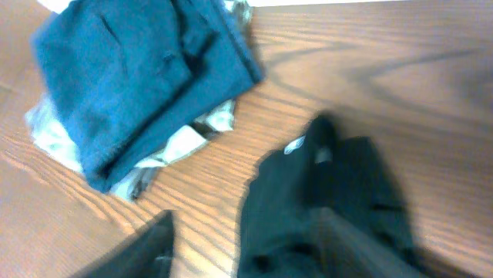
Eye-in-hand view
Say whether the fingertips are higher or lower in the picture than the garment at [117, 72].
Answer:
lower
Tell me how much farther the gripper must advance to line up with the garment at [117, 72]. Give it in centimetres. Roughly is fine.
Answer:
22cm
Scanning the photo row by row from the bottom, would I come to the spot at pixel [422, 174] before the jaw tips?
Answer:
no
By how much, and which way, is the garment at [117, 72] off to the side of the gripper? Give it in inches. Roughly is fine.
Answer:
left: 6in
